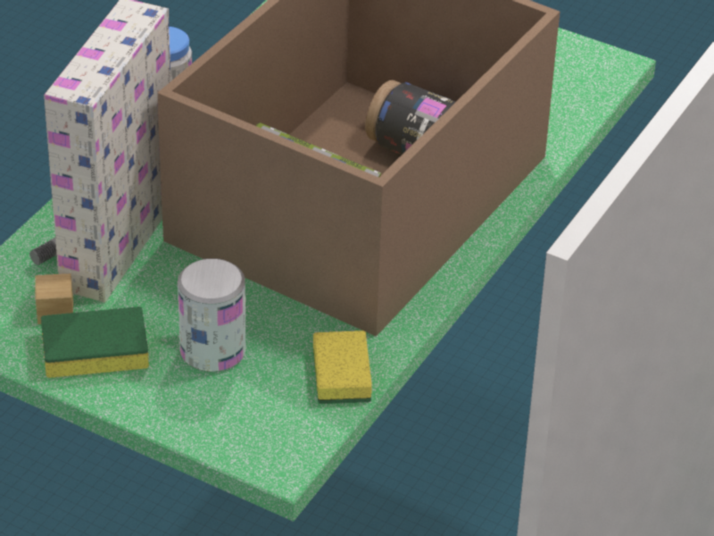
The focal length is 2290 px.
From the camera, how far is the sponge at pixel column 95, row 341?
(A) 5.3 metres
(B) 2.6 metres
(B)
Estimate depth: the can at pixel column 211, row 314.
(A) 2.5 metres
(B) 4.0 metres
(A)
From where this photo was taken, how far away is the cube at pixel column 53, row 295?
(A) 2.6 metres
(B) 4.8 metres
(C) 16.1 metres
(D) 8.7 metres
(A)
Given 1.6 metres, is point column 19, row 360 nearer the camera than that?
(A) Yes
(B) No
(B)
Quick one: depth of point column 111, row 1?
(A) 7.0 metres
(B) 4.7 metres
(C) 15.8 metres
(D) 10.5 metres
(B)
How much more remote from the camera is point column 413, row 384 than point column 82, row 355?
(A) 1.3 metres
(B) 2.4 metres
(A)
Estimate the distance from the camera to point column 426, row 231.
(A) 1.9 metres
(B) 2.6 metres
(B)
Is point column 361, row 331 less than 1.1 metres away from where the picture was taken?
(A) No
(B) Yes
(A)
